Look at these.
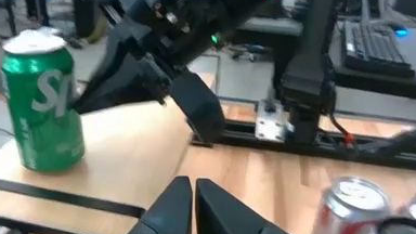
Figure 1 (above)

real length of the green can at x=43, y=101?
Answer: around 13.6 cm
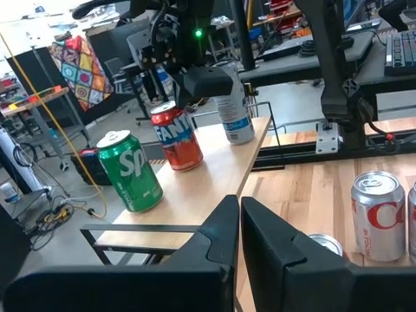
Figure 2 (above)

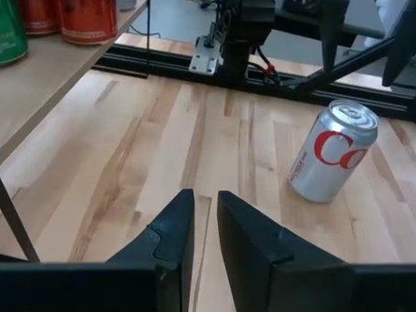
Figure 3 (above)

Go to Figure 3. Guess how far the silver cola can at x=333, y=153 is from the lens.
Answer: 33.0 cm from the camera.
